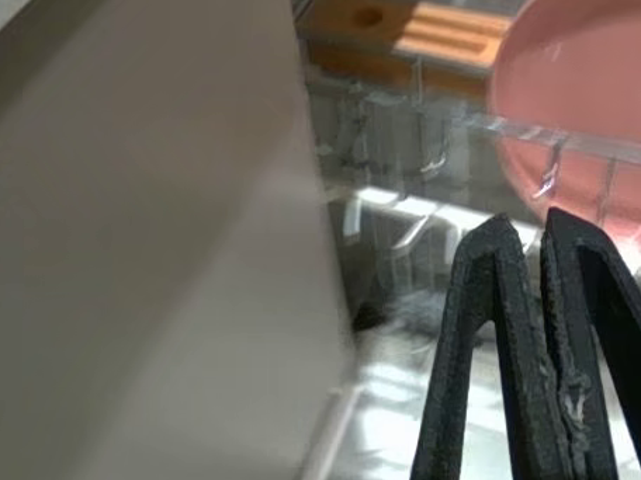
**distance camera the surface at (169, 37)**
approx. 30.3 cm

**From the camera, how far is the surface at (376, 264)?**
approx. 65.8 cm

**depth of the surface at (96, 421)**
approx. 31.1 cm

